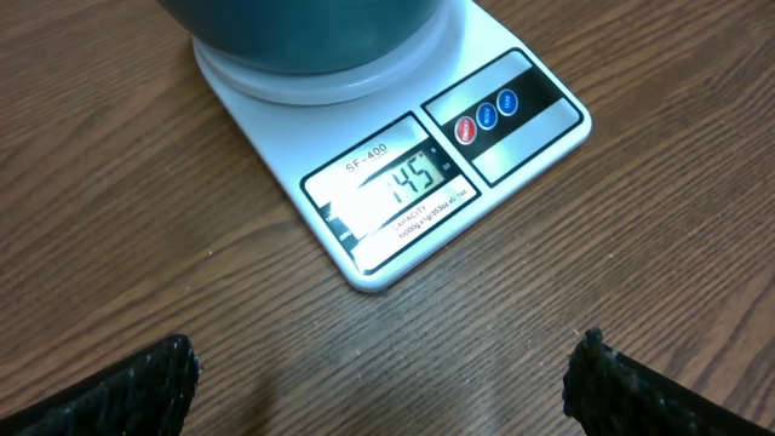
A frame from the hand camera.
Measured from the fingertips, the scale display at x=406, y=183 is 104 millimetres away.
